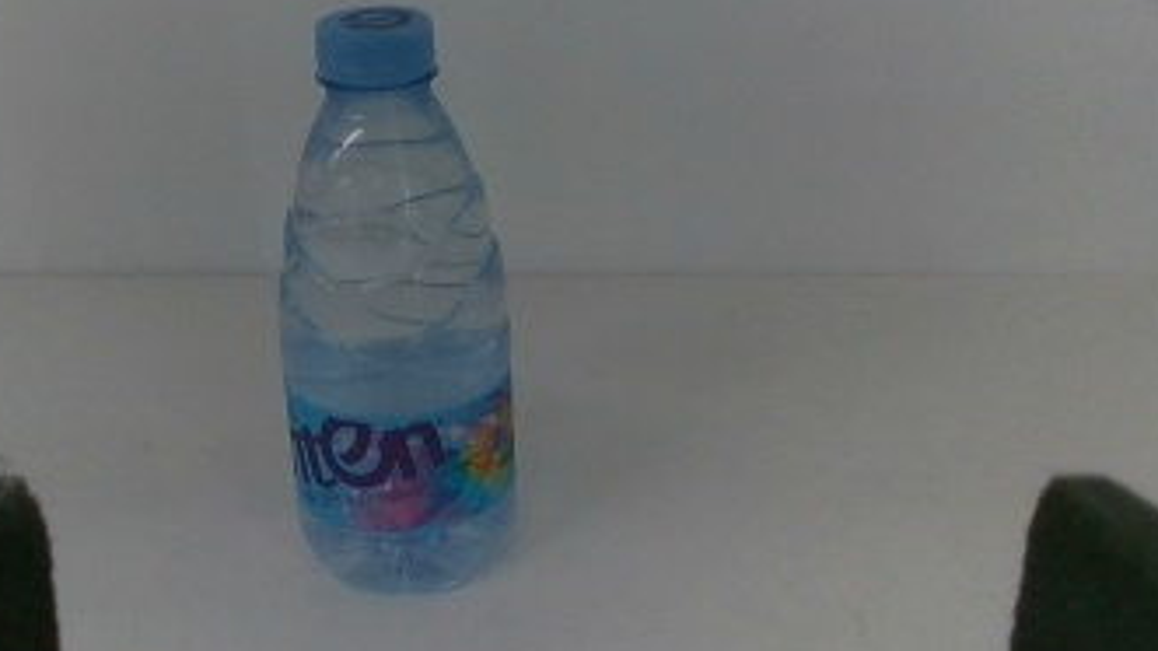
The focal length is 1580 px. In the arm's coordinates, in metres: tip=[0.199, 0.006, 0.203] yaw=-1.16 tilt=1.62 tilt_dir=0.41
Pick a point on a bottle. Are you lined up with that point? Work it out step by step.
Bottle: at (393, 267)
Where the gripper would land if lowered vertically: below the image
Offset right in the image ≈ -0.026 m
Offset up in the image ≈ 0.293 m
Image right, in the arm's axes = (cos(yaw), sin(yaw)) = (cos(-1.16), sin(-1.16)) = (0.399, -0.917)
Image up, in the arm's axes = (-sin(yaw), cos(yaw)) = (0.917, 0.399)
Move = offset right × image right + offset up × image up = -0.026 × (0.399, -0.917) + 0.293 × (0.917, 0.399) = (0.258, 0.141) m
New position = tip + move = (0.199, 0.006) + (0.258, 0.141) = (0.457, 0.147) m
Distance to move = √(0.258² + 0.141²) = 0.294 m
Lined up (within 0.02 m)? 0.294 ≥ 0.02, so no
